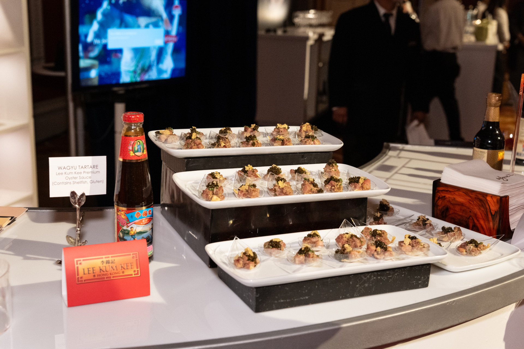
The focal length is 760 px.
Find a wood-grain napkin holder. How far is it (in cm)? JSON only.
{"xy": [472, 209], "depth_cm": 136.1}
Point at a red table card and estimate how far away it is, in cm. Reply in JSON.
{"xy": [104, 272], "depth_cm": 109.8}
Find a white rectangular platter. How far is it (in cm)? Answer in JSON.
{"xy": [312, 273], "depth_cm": 108.9}
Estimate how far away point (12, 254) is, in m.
1.243
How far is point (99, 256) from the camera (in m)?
1.093
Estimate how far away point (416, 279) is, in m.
1.156
